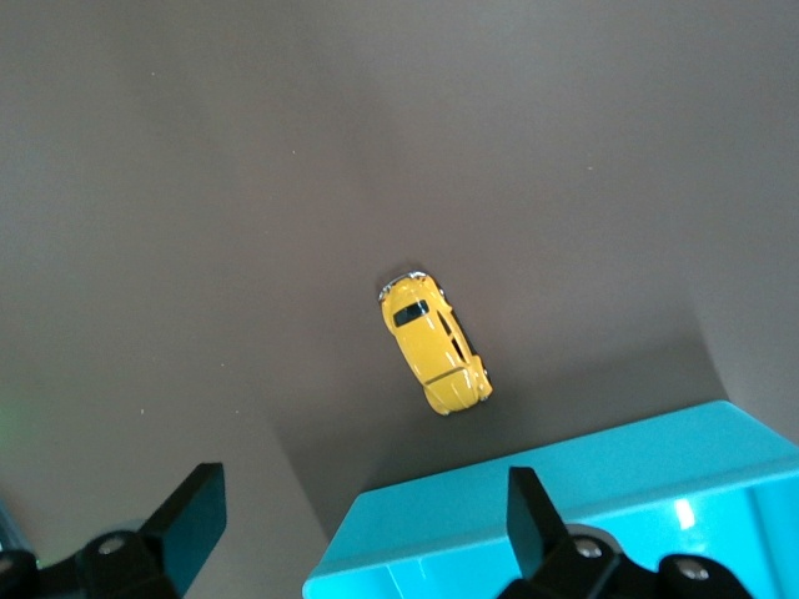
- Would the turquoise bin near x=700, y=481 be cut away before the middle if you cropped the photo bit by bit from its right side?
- Yes.
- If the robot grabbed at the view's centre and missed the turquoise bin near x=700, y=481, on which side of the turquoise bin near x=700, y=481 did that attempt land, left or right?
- Left.
